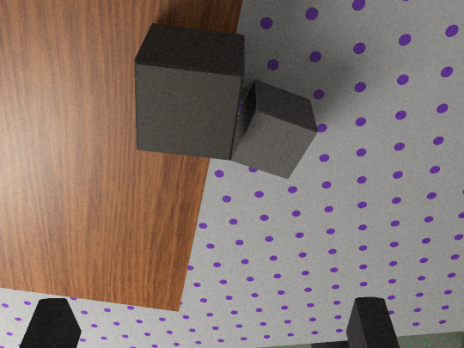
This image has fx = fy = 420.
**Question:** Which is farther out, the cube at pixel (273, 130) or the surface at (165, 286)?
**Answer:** the surface at (165, 286)

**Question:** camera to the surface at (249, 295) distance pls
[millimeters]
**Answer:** about 370 mm

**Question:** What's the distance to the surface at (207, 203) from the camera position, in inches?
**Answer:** about 11.9 in

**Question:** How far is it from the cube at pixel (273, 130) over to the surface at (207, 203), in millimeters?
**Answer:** about 101 mm

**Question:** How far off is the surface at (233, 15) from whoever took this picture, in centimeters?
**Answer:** about 21.8 cm

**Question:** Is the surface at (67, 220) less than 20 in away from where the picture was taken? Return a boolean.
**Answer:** true

